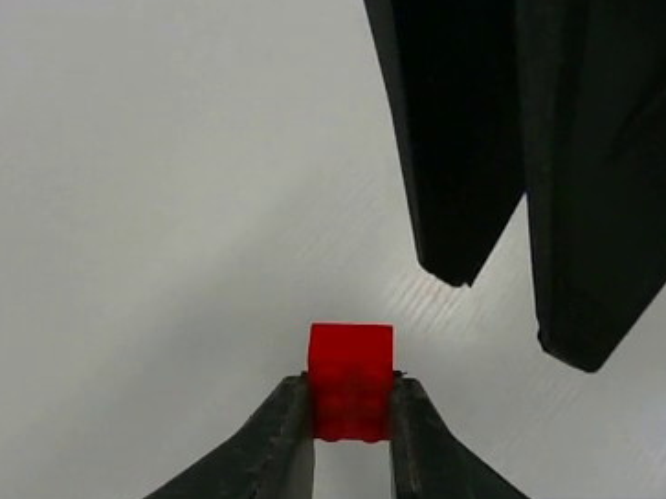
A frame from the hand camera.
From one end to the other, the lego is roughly two centimetres.
